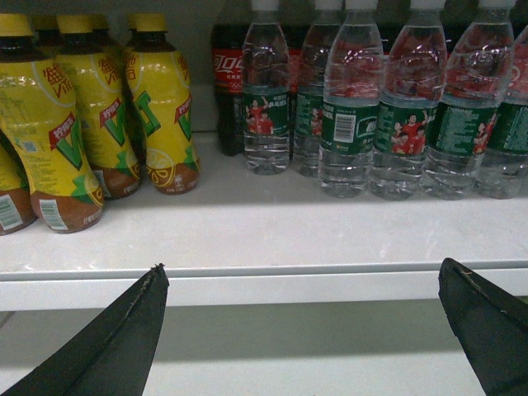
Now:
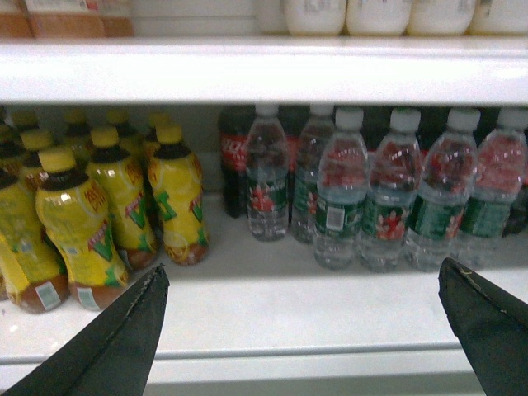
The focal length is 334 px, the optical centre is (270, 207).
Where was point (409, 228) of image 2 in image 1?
[429, 146]
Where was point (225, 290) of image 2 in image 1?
[217, 216]
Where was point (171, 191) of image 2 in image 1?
[153, 94]
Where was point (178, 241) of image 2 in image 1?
[163, 160]
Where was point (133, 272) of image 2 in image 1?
[111, 200]
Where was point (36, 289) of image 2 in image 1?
out of view
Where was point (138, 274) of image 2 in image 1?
[117, 201]
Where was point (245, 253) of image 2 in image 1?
[240, 184]
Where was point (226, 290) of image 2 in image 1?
[218, 216]
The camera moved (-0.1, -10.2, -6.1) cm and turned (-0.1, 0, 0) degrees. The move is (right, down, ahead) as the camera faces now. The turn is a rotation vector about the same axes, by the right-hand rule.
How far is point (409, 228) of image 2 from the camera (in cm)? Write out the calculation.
Same point in image 1: (429, 146)
Lens distortion: small
Without the rotation = (429, 146) rotated by (0.1, 0, 0) degrees = (429, 145)
Disparity in y = 145 − 228 = -83 px
Pixels from centre = 145 − 207 = -62 px
Depth = (focal length × move down − pixels from centre × move ahead) ÷ disparity = (334 × (-10.2) − (-62) × (-6.1)) ÷ (-83) = (-3406.8 − 378.2) ÷ (-83) = -3785 ÷ (-83) = 45.6 cm
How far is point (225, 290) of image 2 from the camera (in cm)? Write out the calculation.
Same point in image 1: (217, 216)
Lens distortion: small
Without the rotation = (217, 216) rotated by (0.1, 0, 0) degrees = (217, 215)
Disparity in y = 215 − 290 = -75 px
Pixels from centre = 215 − 207 = 8 px
Depth = (focal length × move down − pixels from centre × move ahead) ÷ disparity = (334 × (-10.2) − 8 × (-6.1)) ÷ (-75) = (-3406.8 − (-48.8)) ÷ (-75) = -3358 ÷ (-75) = 44.8 cm
